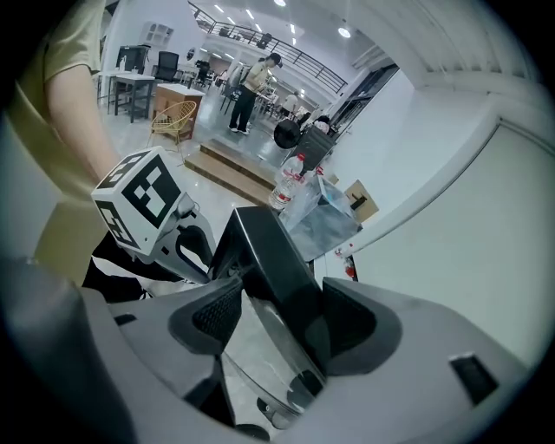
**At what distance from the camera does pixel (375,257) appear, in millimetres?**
about 1057 millimetres

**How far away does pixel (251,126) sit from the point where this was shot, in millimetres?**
about 3005 millimetres

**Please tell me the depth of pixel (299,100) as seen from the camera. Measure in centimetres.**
about 472.2 centimetres

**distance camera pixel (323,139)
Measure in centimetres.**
about 192.0 centimetres

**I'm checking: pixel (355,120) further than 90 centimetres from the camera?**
yes

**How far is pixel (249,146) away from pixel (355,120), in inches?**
about 92.3 inches

